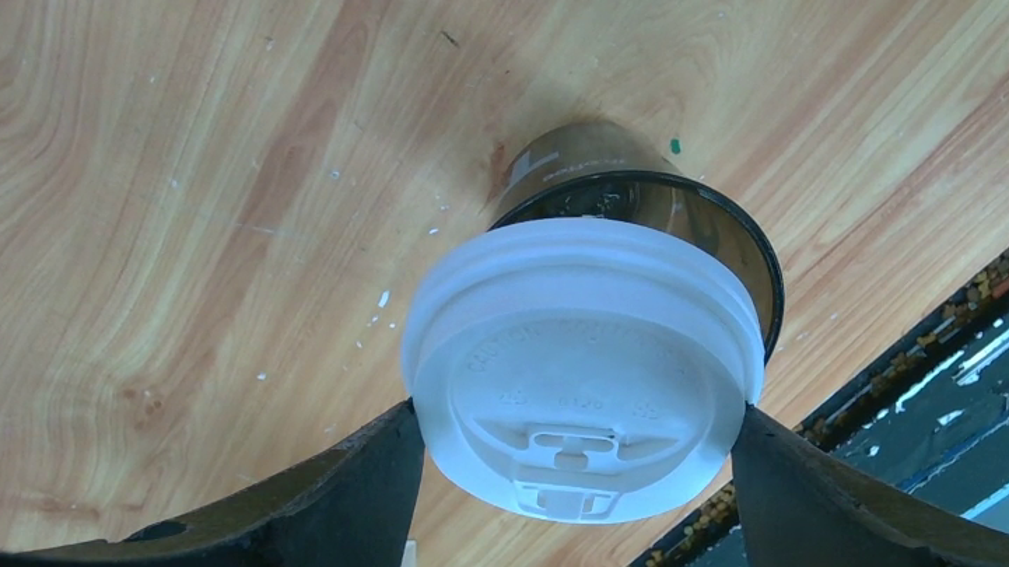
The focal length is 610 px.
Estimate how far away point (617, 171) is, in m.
0.137
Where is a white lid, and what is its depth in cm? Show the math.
Position in the image: (584, 346)
Edges: (403, 371), (763, 371)
Size in pixels = 763 − 403 = 360 px
Real size ≈ 7.9 cm
Depth = focal length × real size ÷ size in pixels = 610 × 7.9 ÷ 360 = 13.4 cm
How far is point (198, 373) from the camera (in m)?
0.264
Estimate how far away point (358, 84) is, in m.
0.204
